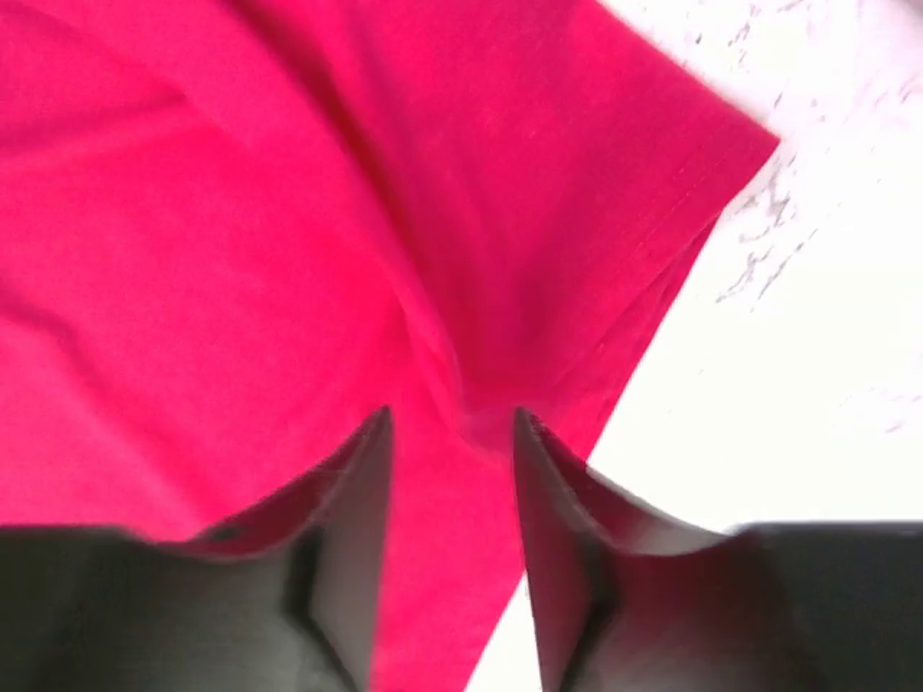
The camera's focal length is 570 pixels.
[request] How far forward is the cloth at (x=290, y=216), measured from the fingertips along where the gripper points?
a) 0.078 meters
b) 0.050 meters
[reply] a
[request] The cloth at (x=290, y=216), left or right of the fingertips, and how much?
a) left by 0.055 meters
b) right by 0.055 meters
[reply] a
